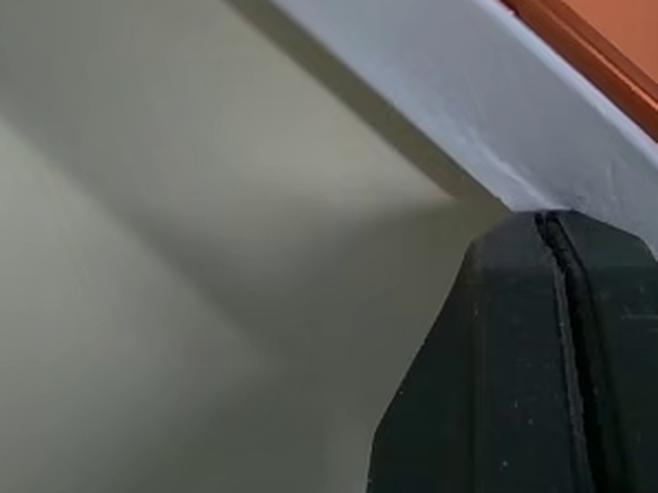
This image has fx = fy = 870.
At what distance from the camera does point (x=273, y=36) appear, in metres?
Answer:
0.115 m
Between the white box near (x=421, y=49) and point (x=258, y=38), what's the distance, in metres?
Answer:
0.027 m
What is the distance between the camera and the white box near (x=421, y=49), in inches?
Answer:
3.8 in
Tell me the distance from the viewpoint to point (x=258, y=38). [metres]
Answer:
0.114 m
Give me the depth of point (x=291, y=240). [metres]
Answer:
0.104 m
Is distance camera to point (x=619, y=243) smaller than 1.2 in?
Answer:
no
